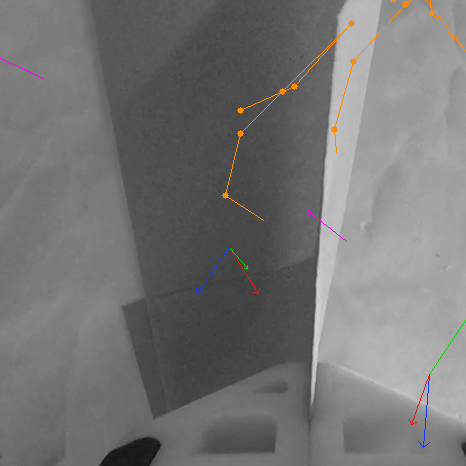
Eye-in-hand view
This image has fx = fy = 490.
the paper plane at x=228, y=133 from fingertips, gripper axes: 2.0 cm left; 3.7 cm up; 4.5 cm forward
